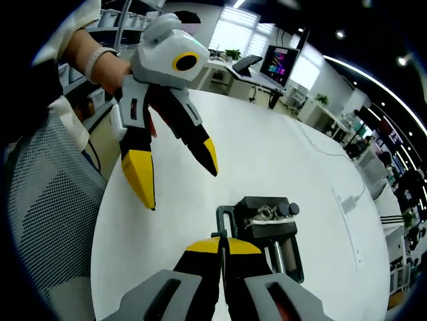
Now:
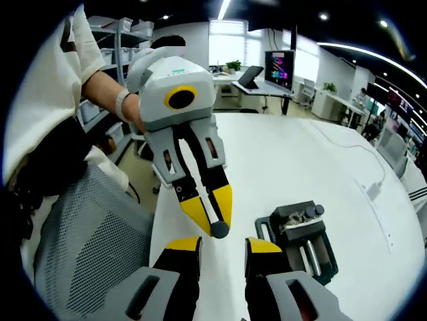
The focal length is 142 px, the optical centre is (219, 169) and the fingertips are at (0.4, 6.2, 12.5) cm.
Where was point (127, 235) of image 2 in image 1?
[76, 200]
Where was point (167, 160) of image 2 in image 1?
[132, 108]
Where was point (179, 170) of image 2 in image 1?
[140, 120]
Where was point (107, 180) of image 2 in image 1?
[64, 133]
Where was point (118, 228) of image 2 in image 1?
[67, 191]
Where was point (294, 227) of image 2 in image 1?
[262, 224]
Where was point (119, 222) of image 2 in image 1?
[70, 184]
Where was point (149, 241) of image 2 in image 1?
[98, 211]
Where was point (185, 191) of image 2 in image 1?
[138, 142]
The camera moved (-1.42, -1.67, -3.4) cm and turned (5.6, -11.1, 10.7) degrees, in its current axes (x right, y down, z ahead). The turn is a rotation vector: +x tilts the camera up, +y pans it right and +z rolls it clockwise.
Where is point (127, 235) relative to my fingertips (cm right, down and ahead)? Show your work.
In image 1: (76, 200)
Lens distortion: too large to triangulate
Depth by eye ≈ 18.5 cm
Right of the camera ≈ -15.6 cm
Down from the camera ≈ 11.1 cm
Offset = (right, down, depth) − fingertips = (-15.6, 11.1, 18.5) − (0.4, 6.2, 12.5) = (-16.0, 4.9, 6.0) cm
Between the fingers? no
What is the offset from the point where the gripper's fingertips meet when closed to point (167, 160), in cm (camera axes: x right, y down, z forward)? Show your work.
In image 1: (132, 108)
Lens distortion: too large to triangulate
Depth by eye ≈ 13.9 cm
Right of the camera ≈ -5.3 cm
Down from the camera ≈ -0.9 cm
Offset = (right, down, depth) − fingertips = (-5.3, -0.9, 13.9) − (0.4, 6.2, 12.5) = (-5.7, -7.1, 1.4) cm
Between the fingers? no
